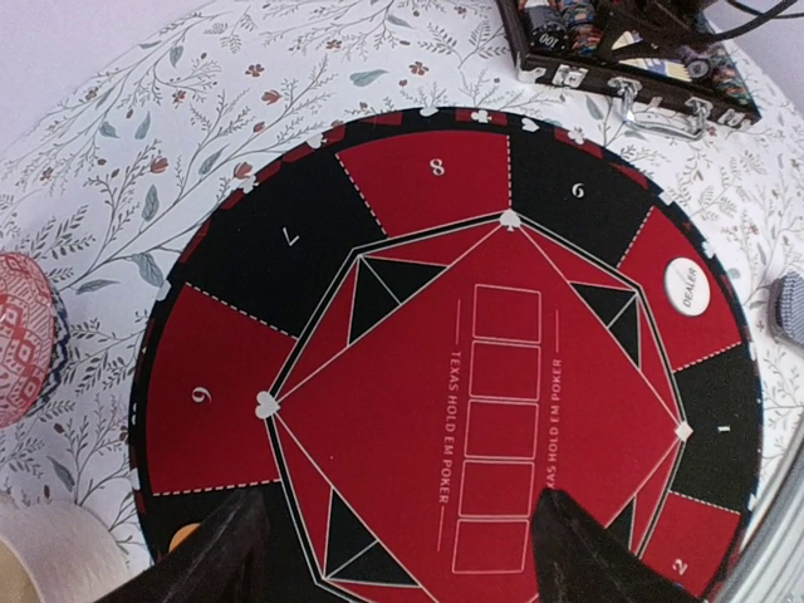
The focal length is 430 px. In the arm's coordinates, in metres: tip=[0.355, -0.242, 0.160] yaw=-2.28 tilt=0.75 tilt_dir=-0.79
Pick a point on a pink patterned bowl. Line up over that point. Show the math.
Pink patterned bowl: pixel (27, 300)
Going straight down, the gripper lands at: (380, 462)
Offset right in the picture ≈ -0.264 m
Offset up in the picture ≈ 0.088 m
Picture right, in the arm's axes = (cos(yaw), sin(yaw)) = (cos(-2.28), sin(-2.28)) = (-0.651, -0.759)
Picture up, in the arm's axes = (-sin(yaw), cos(yaw)) = (0.759, -0.651)
Move = offset right * picture right + offset up * picture up = -0.264 * (-0.651, -0.759) + 0.088 * (0.759, -0.651) = (0.239, 0.143) m
Target = tip + move = (0.355, -0.242) + (0.239, 0.143) = (0.594, -0.099) m
Distance to move = sqrt(0.239^2 + 0.143^2) = 0.279 m
Lined up to begin with (within 0.02 m)? 0.279 >= 0.02, so no
